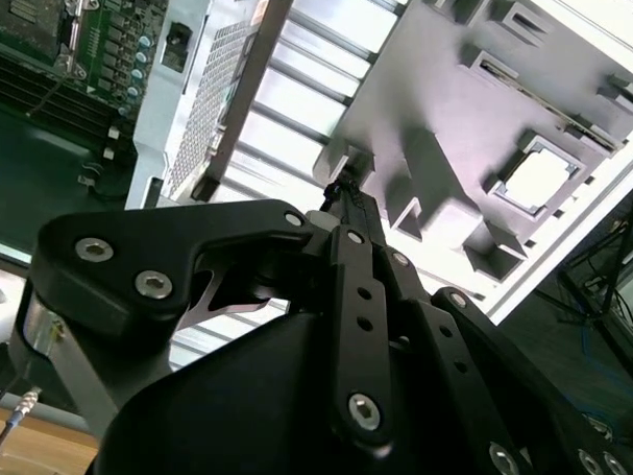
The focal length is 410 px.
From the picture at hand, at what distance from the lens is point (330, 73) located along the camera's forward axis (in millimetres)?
340

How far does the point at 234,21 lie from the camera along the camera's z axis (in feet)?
0.73

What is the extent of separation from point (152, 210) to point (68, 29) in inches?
12.16

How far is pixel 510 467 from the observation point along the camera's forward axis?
0.215 ft

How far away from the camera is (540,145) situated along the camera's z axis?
0.34 meters

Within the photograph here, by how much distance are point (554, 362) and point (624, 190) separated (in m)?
1.56

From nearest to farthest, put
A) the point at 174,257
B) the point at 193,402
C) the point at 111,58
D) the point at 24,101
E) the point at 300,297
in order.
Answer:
the point at 193,402 → the point at 174,257 → the point at 300,297 → the point at 111,58 → the point at 24,101

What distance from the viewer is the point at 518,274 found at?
43.3cm

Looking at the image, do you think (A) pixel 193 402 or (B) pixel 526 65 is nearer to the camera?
(A) pixel 193 402

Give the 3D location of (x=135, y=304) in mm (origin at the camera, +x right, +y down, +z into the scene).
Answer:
(-31, 11, 70)

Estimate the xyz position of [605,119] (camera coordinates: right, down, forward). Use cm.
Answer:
(24.2, -9.9, 33.8)

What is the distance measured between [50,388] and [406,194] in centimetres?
31.5

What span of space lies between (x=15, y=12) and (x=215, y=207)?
0.33 metres

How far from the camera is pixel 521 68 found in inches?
12.67

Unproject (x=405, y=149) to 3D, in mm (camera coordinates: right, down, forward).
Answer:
(79, -78, 364)

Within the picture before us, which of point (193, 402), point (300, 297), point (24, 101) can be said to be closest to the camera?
point (193, 402)

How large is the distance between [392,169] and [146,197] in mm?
221

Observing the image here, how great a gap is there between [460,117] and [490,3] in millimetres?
86

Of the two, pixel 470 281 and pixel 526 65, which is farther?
pixel 470 281

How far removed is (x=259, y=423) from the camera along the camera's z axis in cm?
6.3

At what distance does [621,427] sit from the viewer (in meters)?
1.85

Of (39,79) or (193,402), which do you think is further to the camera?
(39,79)

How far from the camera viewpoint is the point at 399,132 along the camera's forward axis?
0.36m
